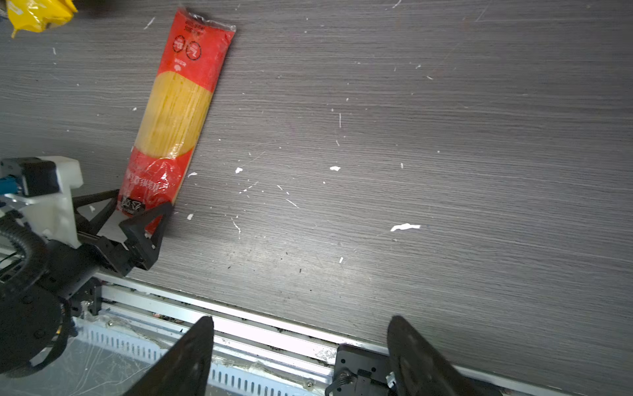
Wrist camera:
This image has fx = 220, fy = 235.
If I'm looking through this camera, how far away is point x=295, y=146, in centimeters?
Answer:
Close to 30.1 centimeters.
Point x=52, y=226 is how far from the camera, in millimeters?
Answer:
That's 233 millimeters.
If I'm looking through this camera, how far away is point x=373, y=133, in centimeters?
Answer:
I'd estimate 27.9 centimeters.
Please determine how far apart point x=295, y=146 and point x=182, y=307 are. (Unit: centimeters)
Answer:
Close to 30.6 centimeters.
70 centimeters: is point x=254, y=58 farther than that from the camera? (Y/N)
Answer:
N.
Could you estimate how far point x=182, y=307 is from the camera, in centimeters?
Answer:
36.4 centimeters.
